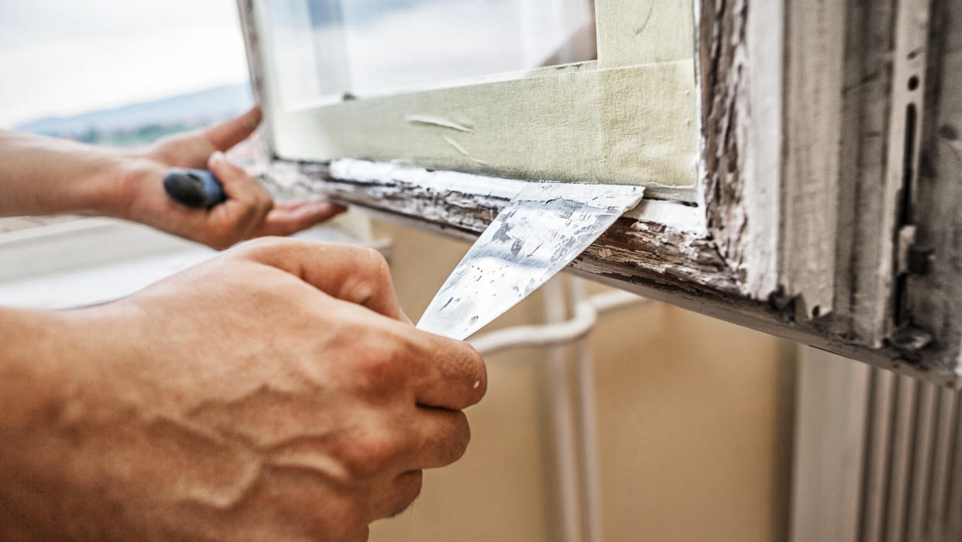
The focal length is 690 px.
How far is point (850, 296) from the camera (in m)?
0.224
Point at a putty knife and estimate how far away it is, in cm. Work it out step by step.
Position in the image: (523, 250)
Opposite edges: (424, 329), (640, 187)
Apparent span = sqrt((640 - 424)^2 + (329 - 187)^2) = 258 px
Actual span ≈ 10.5 cm
Depth = focal length * actual span / apparent span = 690 * 10.5 / 258 = 28.1 cm
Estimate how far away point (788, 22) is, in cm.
20.6
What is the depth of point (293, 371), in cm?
26.9
